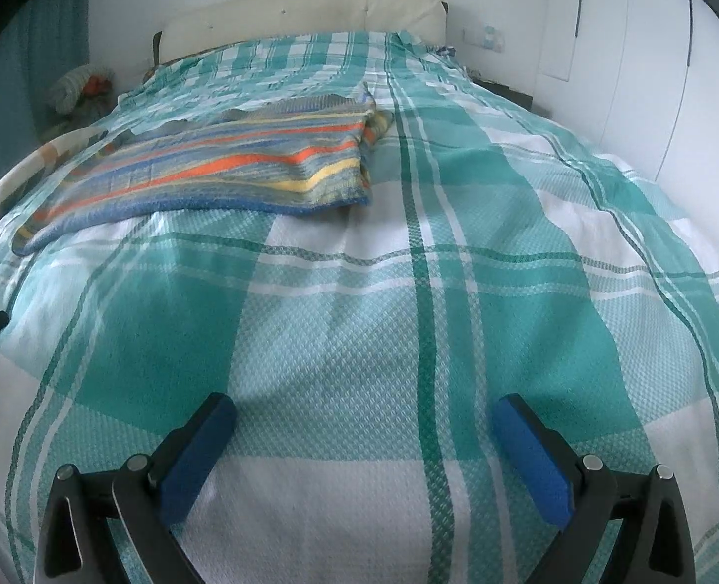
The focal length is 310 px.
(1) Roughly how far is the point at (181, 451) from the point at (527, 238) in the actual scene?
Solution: About 18.6 cm
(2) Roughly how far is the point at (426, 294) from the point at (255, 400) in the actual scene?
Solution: About 7.9 cm
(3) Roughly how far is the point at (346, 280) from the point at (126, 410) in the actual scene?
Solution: About 10.9 cm
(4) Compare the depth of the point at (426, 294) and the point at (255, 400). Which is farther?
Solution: The point at (426, 294)
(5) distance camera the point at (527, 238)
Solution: About 15.5 cm
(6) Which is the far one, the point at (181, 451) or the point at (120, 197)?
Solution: The point at (120, 197)
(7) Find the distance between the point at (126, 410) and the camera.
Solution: About 8.6 cm
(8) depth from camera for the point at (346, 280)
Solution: About 13.2 cm
